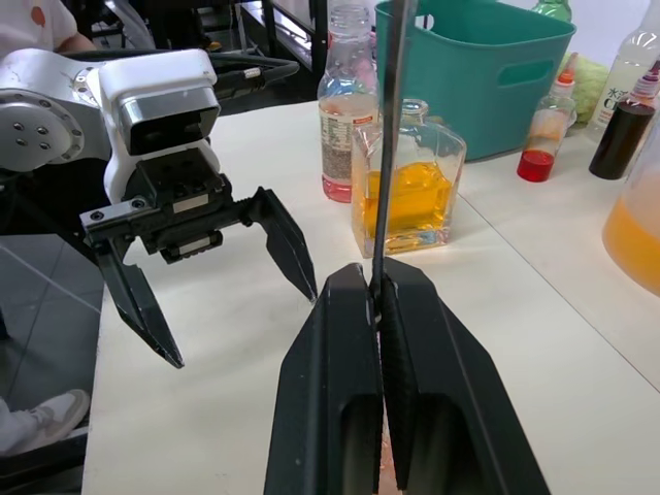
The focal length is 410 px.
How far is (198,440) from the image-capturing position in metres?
0.27

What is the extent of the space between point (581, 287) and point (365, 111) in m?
0.26

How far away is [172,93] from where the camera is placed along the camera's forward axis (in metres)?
0.16

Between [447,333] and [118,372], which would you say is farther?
[118,372]

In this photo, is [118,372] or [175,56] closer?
[175,56]

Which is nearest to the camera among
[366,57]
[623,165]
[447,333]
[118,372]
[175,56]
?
[447,333]

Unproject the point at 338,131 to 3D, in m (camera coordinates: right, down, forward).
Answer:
(0.010, -0.113, 0.411)

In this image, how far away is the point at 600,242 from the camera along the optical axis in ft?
1.35

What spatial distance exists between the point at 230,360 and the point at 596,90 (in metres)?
0.59

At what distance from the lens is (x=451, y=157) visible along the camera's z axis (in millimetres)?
346

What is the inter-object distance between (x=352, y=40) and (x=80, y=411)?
110.4cm

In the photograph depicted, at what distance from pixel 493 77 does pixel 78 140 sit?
0.41 metres

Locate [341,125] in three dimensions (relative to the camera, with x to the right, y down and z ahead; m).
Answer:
(0.013, -0.119, 0.407)

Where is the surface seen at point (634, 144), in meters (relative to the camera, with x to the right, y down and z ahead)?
(0.359, -0.115, 0.468)

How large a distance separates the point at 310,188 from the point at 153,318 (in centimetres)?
32.6

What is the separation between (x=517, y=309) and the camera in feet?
1.14

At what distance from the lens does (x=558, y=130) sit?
0.46 m

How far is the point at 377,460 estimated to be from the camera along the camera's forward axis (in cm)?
6.3

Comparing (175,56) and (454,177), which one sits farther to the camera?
(454,177)

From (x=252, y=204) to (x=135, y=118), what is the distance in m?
0.09

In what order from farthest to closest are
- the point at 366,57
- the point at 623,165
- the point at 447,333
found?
the point at 623,165 → the point at 366,57 → the point at 447,333

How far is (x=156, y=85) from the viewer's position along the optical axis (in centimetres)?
15.8

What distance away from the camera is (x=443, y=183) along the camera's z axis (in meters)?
0.36
